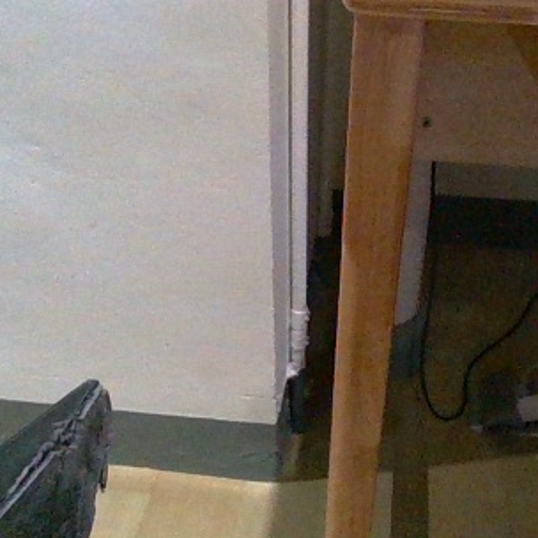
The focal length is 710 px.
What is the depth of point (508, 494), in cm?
102.9
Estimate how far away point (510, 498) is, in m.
1.022
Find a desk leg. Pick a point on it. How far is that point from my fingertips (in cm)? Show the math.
Where the fingertips would meet: at (388, 413), depth: about 10.2 cm
Desk leg: at (388, 43), depth: about 37.6 cm
Forward = object depth - fingertip depth = 37.6 - 10.2 = 27.4 cm
Right of the fingertips: about 2.4 cm
Down from the fingertips: about -13.9 cm
Straight-line distance = sqrt(forward^2 + right^2 + down^2) = sqrt(27.4^2 + 2.4^2 + (-13.9)^2) = 30.8 cm
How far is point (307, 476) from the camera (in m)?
1.033
